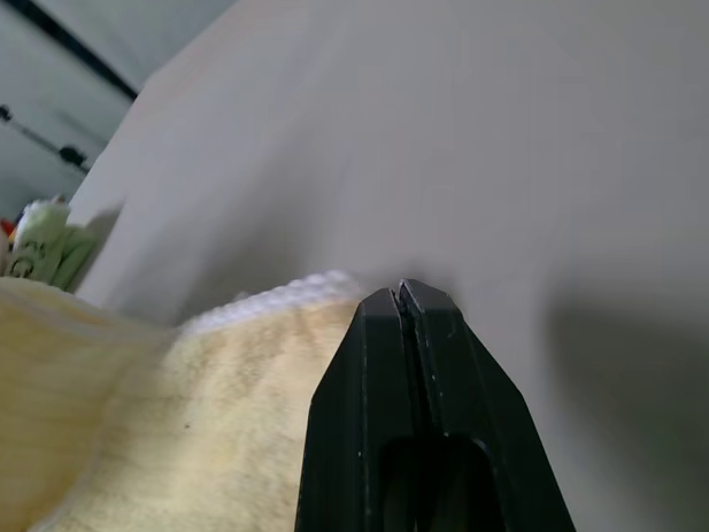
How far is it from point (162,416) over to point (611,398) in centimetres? 15.3
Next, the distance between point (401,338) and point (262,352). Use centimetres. 8.5
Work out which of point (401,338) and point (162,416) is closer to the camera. point (401,338)
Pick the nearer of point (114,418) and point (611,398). point (611,398)
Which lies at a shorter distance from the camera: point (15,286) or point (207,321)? point (207,321)
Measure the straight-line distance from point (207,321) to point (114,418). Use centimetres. 5.7
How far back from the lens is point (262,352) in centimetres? 14.8
